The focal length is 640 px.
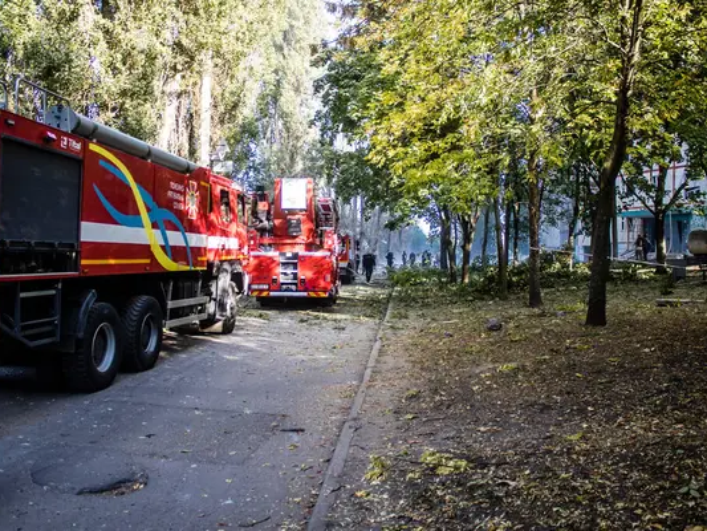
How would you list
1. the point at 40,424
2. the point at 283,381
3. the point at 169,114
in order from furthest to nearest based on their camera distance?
1. the point at 169,114
2. the point at 283,381
3. the point at 40,424

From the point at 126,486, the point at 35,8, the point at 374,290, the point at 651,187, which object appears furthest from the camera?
the point at 374,290

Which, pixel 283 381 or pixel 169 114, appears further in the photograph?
pixel 169 114

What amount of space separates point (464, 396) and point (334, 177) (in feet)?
77.2

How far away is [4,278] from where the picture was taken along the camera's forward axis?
632cm

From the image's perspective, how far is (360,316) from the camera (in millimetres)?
18299

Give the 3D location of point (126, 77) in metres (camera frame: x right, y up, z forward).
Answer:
(-5.59, 4.63, 15.83)

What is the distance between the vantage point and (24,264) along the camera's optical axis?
6.69 m

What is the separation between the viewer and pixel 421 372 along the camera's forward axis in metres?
9.30

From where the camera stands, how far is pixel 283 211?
66.5 feet

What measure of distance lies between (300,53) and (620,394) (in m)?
46.0

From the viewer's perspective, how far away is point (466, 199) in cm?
1579

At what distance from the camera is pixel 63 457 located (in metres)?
5.61

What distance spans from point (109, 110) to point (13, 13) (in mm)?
2823

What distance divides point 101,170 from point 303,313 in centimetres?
1099

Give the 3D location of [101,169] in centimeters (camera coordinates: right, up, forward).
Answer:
(-317, 121, 806)

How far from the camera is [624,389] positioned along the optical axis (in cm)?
657

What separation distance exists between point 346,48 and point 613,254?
26.4 meters

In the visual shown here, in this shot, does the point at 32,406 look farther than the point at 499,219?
No

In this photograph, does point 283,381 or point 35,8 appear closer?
point 283,381

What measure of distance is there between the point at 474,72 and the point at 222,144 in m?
14.1

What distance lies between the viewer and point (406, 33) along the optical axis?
1208 centimetres

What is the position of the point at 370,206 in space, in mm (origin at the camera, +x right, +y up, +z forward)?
(799, 2739, 29882)
